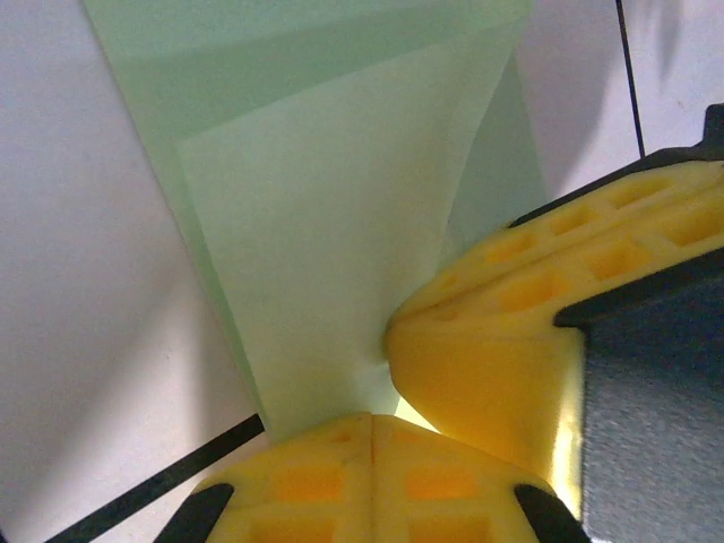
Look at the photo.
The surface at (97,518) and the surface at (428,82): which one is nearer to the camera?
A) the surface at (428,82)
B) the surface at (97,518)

B)

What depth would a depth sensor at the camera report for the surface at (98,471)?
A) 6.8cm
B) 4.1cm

A)

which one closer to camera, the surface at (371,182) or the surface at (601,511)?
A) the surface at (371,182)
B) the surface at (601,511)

B)

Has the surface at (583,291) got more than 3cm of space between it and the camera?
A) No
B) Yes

B)

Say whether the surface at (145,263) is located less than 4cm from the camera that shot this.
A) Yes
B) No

B)

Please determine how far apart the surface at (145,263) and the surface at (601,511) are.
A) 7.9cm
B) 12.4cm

A)

